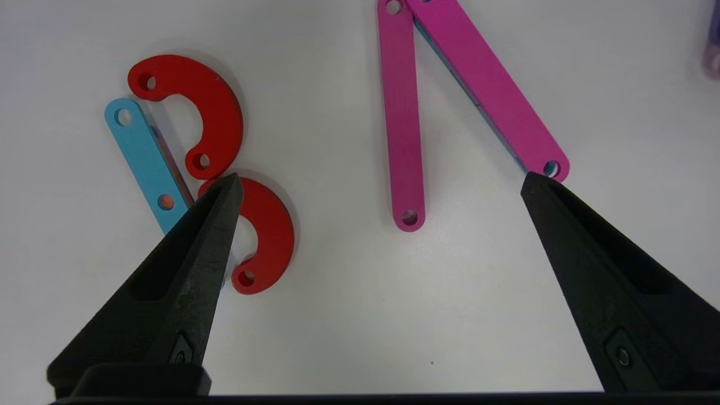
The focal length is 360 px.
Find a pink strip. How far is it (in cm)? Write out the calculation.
Position in the image: (456, 37)
Opposite edges: (474, 97), (507, 73)
Apparent size = √((507 - 474)² + (97 - 73)²) = 41 px
Real size ≈ 2.0 cm
Distance from the camera = focal length × real size / apparent size = 360 × 2.0 / 41 = 17.6 cm
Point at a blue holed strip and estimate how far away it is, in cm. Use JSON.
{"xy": [141, 145], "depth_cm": 19.6}
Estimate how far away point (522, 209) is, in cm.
20.8
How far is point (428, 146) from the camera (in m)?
0.203
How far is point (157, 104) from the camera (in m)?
0.204
